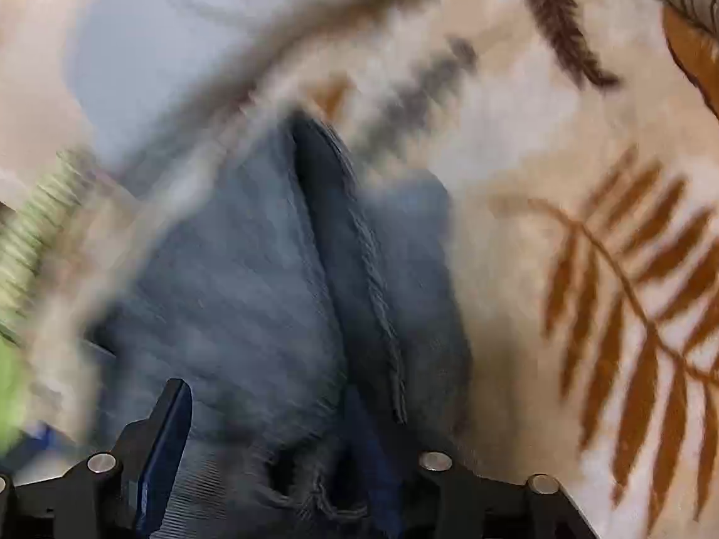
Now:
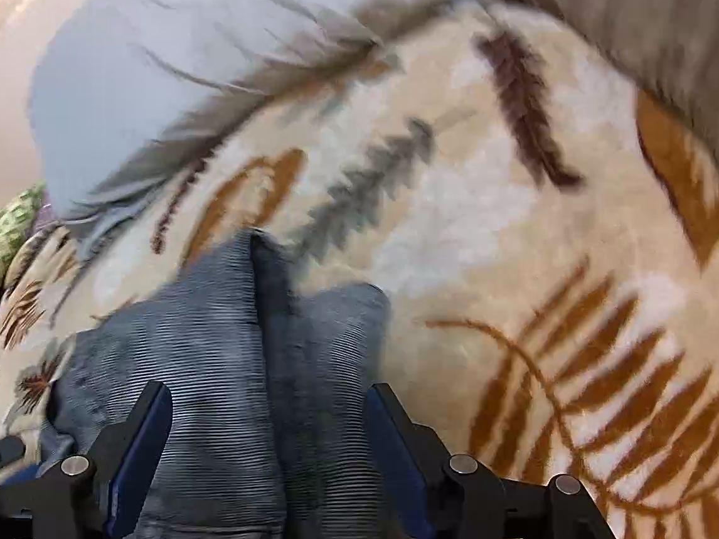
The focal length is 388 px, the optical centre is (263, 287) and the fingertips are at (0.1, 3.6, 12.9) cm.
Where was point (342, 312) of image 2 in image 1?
[403, 213]
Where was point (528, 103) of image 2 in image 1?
[562, 19]
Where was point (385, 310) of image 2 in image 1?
[448, 199]
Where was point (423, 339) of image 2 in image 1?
[489, 223]
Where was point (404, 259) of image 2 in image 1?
[461, 159]
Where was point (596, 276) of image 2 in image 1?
[644, 161]
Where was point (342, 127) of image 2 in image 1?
[385, 52]
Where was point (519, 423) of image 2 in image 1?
[589, 294]
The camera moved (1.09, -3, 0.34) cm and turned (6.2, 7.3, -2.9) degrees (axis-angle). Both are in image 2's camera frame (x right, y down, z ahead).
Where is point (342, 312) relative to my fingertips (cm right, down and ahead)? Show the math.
Same point in image 1: (403, 213)
Lens distortion: too large to triangulate
Depth ≈ 17.0 cm
Right of the camera = (x - centre x) · depth / focal length = (342 - 263) · 17.0 / 388 = 3.5 cm
Down from the camera = (y - centre y) · depth / focal length = (312 - 287) · 17.0 / 388 = 1.1 cm
From the fingertips = (right, down, depth) - fingertips = (3.5, 1.1, 17.0) - (0.1, 3.6, 12.9) = (3.4, -2.5, 4.1) cm
Between the fingers? no
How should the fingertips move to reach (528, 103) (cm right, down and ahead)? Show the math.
Same point in image 1: (562, 19)
Lens distortion: too large to triangulate
Depth ≈ 20.0 cm
Right of the camera ≈ 18.4 cm
Down from the camera ≈ -12.8 cm
From the fingertips = (right, down, depth) - fingertips = (18.4, -12.8, 20.0) - (0.1, 3.6, 12.9) = (18.3, -16.4, 7.1) cm
Between the fingers? no
